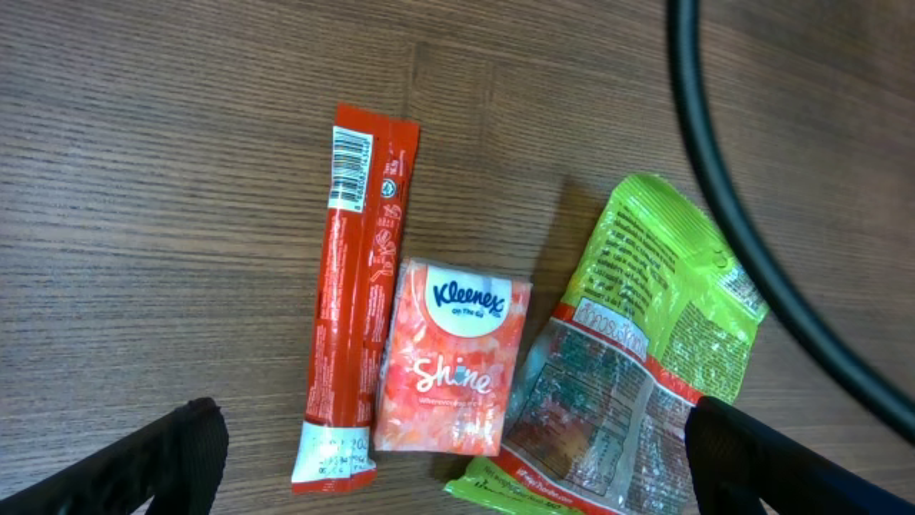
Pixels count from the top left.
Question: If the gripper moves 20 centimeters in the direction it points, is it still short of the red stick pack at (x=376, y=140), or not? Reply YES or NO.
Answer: NO

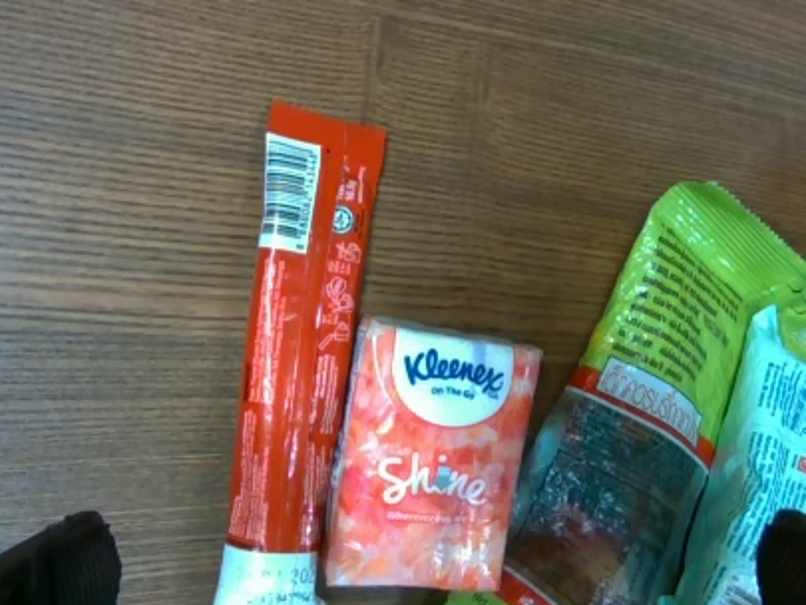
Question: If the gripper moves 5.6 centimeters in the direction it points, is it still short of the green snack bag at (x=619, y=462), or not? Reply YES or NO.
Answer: YES

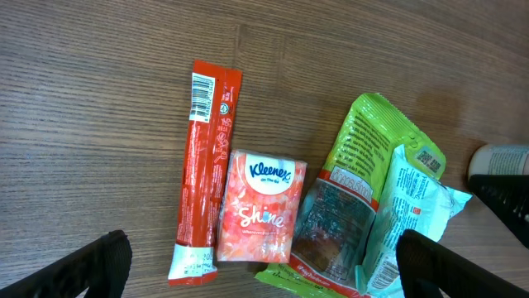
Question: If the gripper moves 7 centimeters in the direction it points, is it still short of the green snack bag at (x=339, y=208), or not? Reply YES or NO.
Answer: YES

